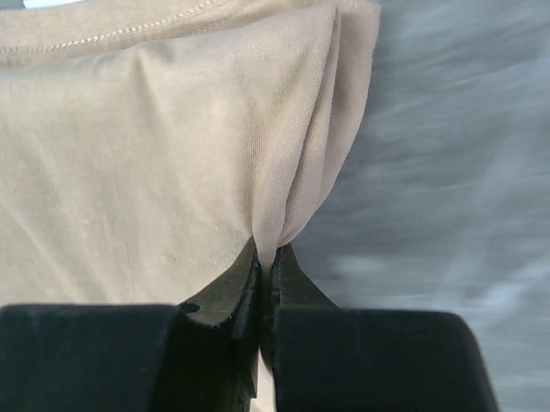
<question>Find the depth of the tan cloth at (292, 172).</question>
<answer>0.121 m</answer>
